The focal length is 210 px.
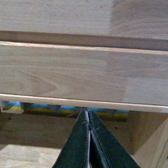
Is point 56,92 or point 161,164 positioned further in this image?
point 161,164

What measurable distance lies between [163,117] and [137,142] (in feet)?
0.74

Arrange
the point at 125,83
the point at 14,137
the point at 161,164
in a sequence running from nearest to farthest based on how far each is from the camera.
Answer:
the point at 125,83 < the point at 161,164 < the point at 14,137

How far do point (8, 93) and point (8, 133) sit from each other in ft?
1.30

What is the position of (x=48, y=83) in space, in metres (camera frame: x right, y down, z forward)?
(-0.080, -0.001, 0.467)

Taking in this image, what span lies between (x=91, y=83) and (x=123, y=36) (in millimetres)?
121

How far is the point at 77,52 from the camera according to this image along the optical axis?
1.374 feet

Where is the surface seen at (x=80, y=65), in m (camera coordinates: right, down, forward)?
(-0.009, -0.038, 0.437)

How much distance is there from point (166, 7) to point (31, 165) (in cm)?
63.0

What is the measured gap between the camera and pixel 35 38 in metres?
0.41

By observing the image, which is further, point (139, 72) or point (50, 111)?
point (50, 111)

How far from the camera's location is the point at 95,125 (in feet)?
0.28

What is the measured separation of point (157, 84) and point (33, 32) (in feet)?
0.91

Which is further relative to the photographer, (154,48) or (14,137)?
(14,137)

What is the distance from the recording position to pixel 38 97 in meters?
0.49

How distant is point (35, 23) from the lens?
1.265 ft

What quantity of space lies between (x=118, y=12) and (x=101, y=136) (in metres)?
0.33

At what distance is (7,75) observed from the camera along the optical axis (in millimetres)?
458

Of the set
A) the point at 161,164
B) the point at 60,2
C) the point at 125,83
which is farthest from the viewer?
the point at 161,164

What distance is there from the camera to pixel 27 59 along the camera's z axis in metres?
0.43

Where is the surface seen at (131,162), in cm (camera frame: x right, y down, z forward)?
(1.5, 2.5, 7.0)

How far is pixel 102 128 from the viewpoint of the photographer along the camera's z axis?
0.282 ft

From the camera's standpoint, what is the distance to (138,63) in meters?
0.43
